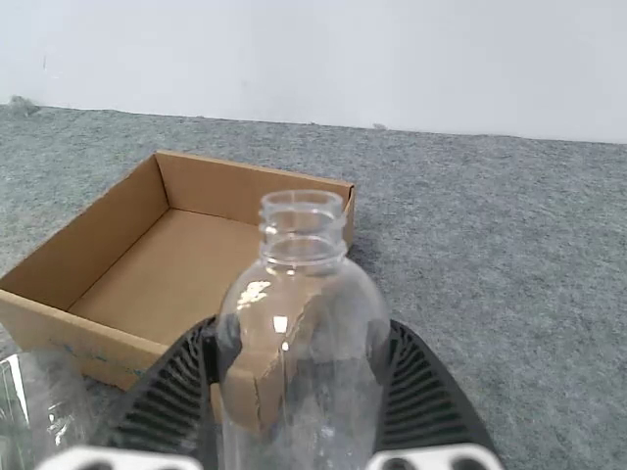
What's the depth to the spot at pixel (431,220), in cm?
33.7
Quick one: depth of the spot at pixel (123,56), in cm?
45.6
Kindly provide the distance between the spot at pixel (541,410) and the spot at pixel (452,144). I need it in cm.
26.3
